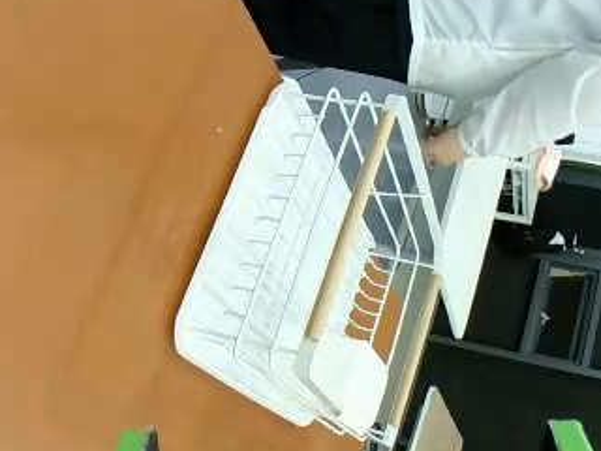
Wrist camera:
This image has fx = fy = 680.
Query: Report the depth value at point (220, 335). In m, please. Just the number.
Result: 0.691
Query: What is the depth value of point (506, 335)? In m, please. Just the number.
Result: 5.299
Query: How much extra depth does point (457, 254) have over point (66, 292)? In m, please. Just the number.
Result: 1.074
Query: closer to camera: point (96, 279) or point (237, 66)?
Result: point (96, 279)
